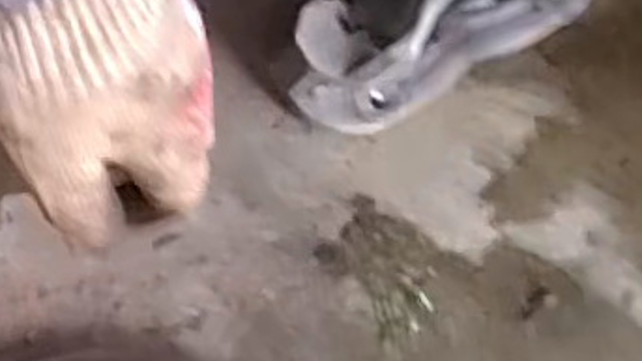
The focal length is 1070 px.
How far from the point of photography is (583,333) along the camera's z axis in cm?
56.3

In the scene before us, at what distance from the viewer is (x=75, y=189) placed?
378 millimetres

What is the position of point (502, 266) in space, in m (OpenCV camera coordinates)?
(0.094, 0.045, 0.578)

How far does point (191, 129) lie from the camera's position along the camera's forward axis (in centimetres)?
38.2

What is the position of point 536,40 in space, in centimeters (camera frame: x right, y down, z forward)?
(12.2, -8.0, 63.6)

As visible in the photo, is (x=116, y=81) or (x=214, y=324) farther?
(x=214, y=324)

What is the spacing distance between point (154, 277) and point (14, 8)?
0.881 feet

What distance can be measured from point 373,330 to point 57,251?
0.173m

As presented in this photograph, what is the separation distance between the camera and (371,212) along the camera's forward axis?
587 millimetres

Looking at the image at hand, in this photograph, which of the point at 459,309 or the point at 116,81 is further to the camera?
the point at 459,309

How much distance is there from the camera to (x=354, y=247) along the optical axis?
575 millimetres

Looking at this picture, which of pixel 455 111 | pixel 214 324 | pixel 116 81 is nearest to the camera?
pixel 116 81

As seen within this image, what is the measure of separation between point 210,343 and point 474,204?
0.533 ft

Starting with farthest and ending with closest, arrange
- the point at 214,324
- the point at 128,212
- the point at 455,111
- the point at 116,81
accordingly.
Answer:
the point at 455,111 → the point at 214,324 → the point at 128,212 → the point at 116,81

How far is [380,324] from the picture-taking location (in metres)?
0.556

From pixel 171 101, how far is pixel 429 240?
0.247m

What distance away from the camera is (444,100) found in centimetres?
61.4

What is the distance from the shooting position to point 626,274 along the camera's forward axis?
57.8cm

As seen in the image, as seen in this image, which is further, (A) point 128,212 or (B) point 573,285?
(B) point 573,285

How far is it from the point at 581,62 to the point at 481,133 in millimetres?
75

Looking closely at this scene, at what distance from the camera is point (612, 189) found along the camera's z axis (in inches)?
23.56

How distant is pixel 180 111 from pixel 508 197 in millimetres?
268

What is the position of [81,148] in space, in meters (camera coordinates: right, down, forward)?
(-0.082, -0.011, 0.361)
